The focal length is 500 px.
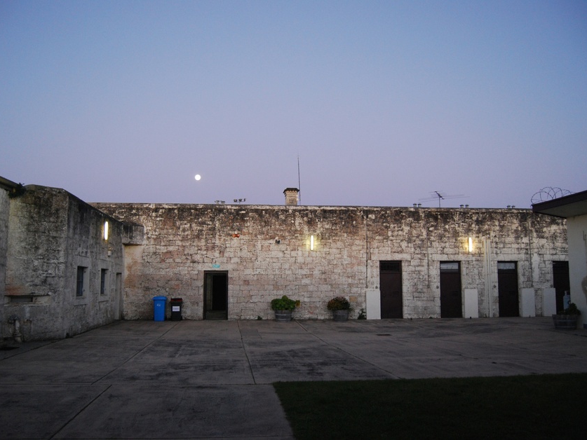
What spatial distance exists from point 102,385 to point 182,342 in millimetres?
5143

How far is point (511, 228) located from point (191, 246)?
13.1 metres

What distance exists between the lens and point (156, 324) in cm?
1751

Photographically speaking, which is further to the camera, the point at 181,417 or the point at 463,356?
the point at 463,356

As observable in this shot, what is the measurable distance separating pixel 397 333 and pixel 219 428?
414 inches

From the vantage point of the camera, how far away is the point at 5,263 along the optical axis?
1207cm

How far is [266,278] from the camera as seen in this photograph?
19653 millimetres

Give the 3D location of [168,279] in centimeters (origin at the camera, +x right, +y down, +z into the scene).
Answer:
(-481, 231, 1923)

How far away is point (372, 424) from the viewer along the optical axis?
5312mm

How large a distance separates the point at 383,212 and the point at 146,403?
15.5 metres

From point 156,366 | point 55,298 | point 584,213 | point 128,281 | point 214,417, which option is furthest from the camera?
point 128,281

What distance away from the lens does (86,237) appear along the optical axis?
1461cm

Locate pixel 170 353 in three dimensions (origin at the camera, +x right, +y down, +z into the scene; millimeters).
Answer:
(-2652, 2871, 10733)

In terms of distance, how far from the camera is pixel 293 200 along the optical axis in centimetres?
2165

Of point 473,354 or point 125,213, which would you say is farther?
point 125,213

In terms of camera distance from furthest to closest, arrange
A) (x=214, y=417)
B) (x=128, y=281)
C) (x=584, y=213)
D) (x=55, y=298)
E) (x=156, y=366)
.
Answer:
(x=128, y=281), (x=584, y=213), (x=55, y=298), (x=156, y=366), (x=214, y=417)

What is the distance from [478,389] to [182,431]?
13.1 feet

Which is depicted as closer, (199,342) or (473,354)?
(473,354)

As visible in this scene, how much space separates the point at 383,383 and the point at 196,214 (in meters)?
13.4

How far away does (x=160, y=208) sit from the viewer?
63.9 ft

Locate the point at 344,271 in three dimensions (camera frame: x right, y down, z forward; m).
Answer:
(2.03, 2.06, 20.05)

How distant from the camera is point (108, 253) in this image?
1691 cm

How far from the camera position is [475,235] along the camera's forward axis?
68.3 feet
